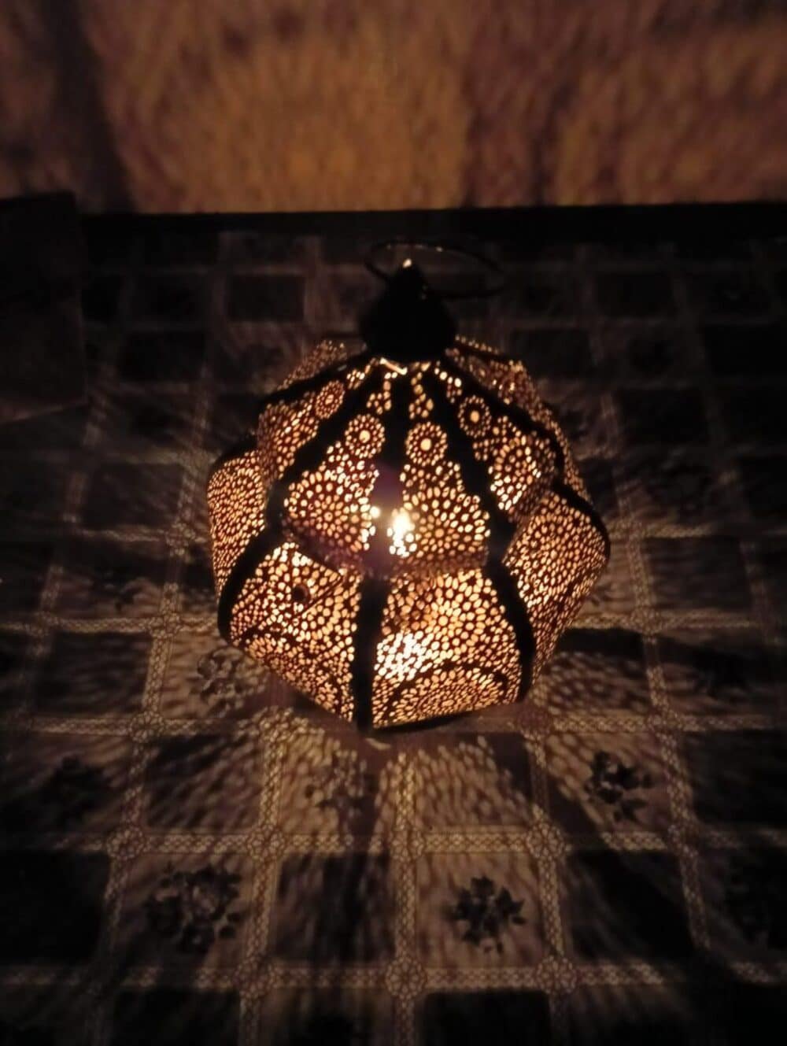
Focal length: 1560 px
how wide would u say the hanging metal lantern @ 402,522 is
Options: 23.1 centimetres | 35.8 centimetres
Answer: 23.1 centimetres
Depth of the lantern top finial @ 408,319 from the viewer?
Options: 82.2 centimetres | 46.2 centimetres
Answer: 82.2 centimetres
How far does the hanging metal lantern @ 402,522 lie from the point of view of this shot?
Options: 87.1 centimetres | 178.7 centimetres
Answer: 87.1 centimetres
Estimate the lantern top finial @ 408,319's real width, not how big it looks in the image.
Options: 5.4 centimetres | 2.5 centimetres
Answer: 5.4 centimetres
how far apart the lantern top finial @ 408,319 and the hanging metal lantern @ 402,522
Options: 22.7 centimetres | 11.8 centimetres
Answer: 11.8 centimetres
